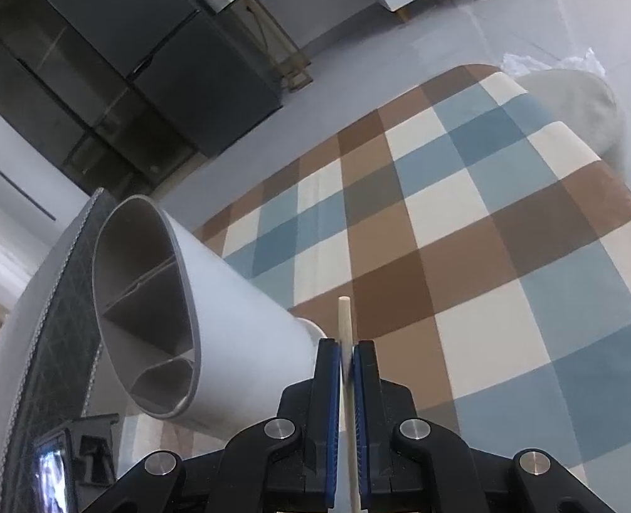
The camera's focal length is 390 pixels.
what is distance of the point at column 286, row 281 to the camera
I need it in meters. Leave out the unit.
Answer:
0.384
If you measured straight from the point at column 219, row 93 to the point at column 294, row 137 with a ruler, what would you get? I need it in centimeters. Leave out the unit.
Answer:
53.1
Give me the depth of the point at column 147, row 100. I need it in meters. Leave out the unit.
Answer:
1.697
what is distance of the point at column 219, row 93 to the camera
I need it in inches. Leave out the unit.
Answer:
67.0
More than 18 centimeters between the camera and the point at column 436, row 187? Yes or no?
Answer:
Yes
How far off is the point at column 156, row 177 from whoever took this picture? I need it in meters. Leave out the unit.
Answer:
2.115
